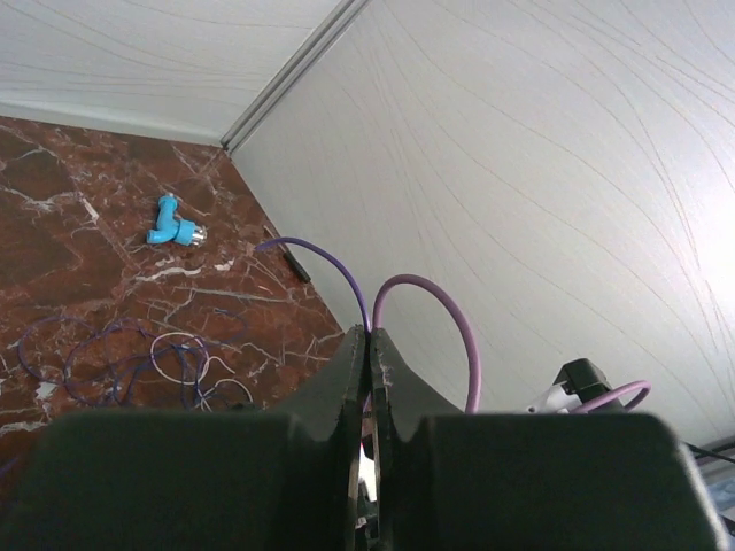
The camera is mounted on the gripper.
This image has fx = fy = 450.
Q: depth from camera for pixel <538, 289>
Options: 180mm | 380mm | 802mm | 85mm
A: 802mm
Q: How far from the camera would you say pixel <498, 334> is?
Options: 586mm | 842mm
A: 842mm
Q: What's the z-distance of pixel <178, 76> from the camera?
Options: 1654mm | 347mm | 159mm | 758mm
A: 758mm
